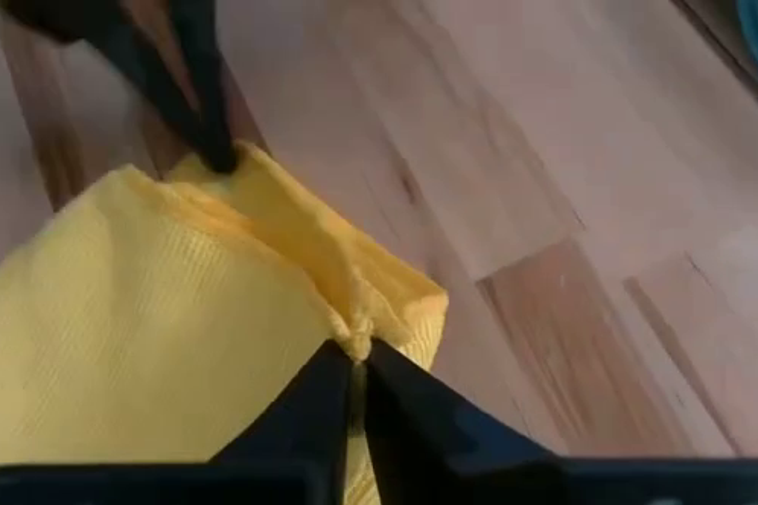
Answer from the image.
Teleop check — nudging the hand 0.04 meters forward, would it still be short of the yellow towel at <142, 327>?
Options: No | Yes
Yes

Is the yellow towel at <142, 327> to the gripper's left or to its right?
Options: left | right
left

